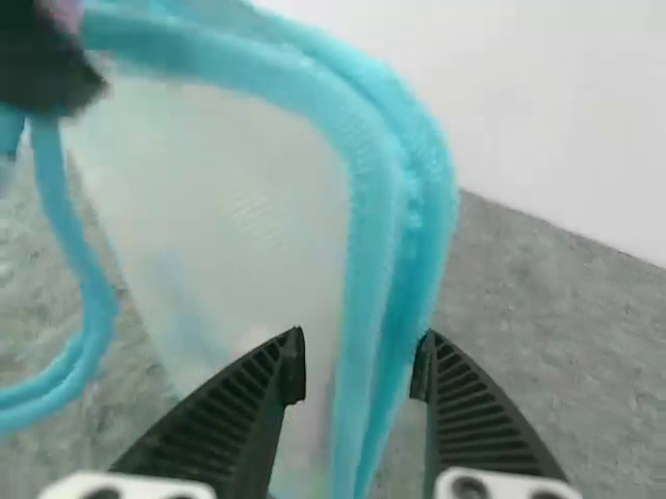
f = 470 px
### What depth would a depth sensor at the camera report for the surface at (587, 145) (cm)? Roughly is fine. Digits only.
38

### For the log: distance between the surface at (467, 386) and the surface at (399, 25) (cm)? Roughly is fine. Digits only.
36

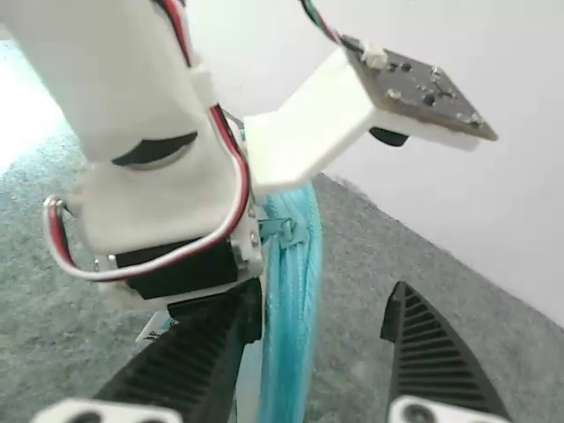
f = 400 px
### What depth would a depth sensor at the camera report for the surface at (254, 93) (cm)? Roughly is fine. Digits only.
61

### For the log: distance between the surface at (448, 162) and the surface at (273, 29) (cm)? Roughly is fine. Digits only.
28

